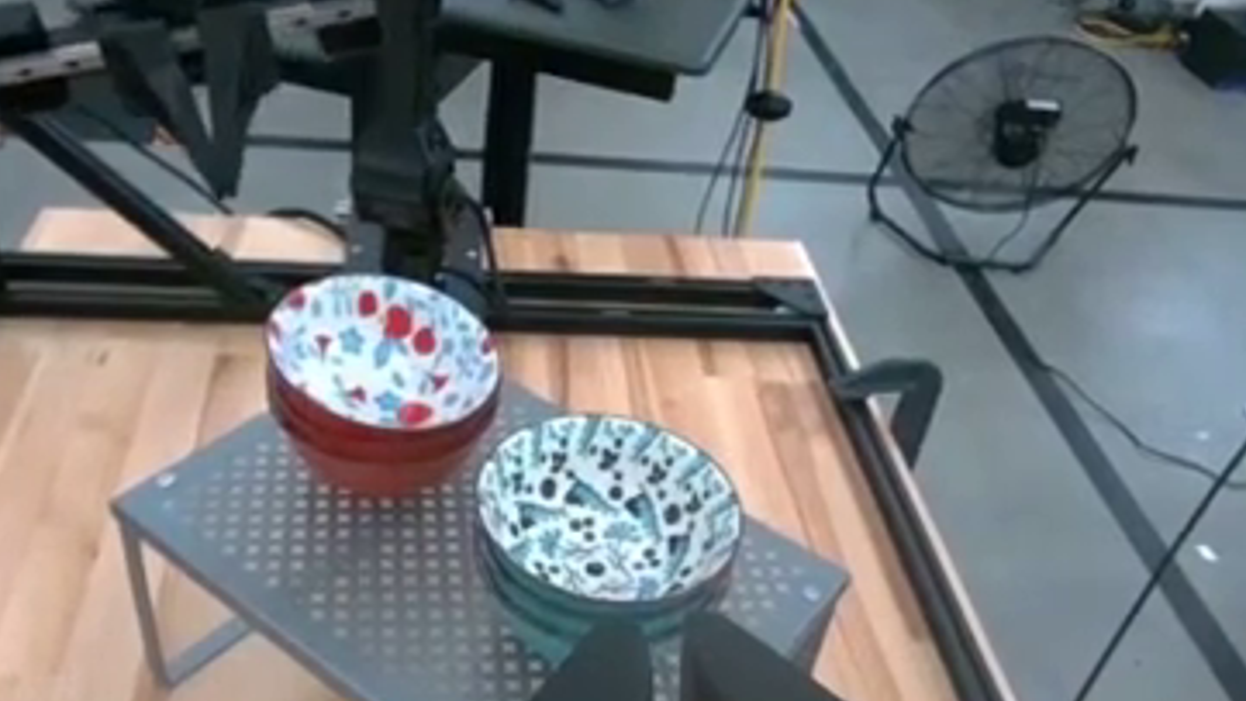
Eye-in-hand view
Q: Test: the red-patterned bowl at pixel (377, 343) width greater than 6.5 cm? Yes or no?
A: Yes
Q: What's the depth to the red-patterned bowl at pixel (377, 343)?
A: 58.2 cm
